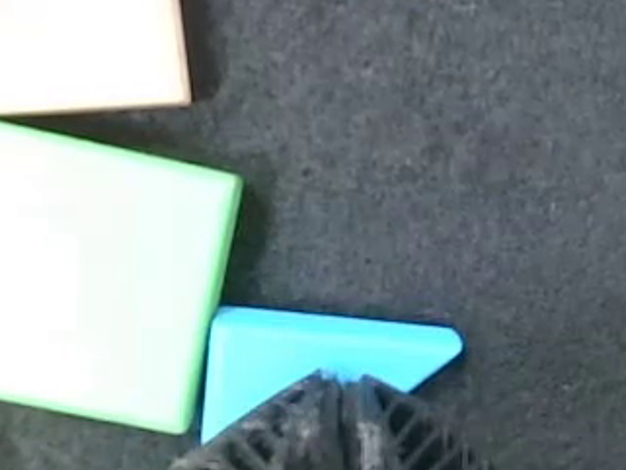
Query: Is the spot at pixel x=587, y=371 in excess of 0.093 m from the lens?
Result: yes
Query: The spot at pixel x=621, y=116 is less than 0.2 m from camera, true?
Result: yes
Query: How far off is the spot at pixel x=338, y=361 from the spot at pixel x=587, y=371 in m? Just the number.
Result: 0.038
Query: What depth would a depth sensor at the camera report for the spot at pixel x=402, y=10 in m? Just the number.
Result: 0.128
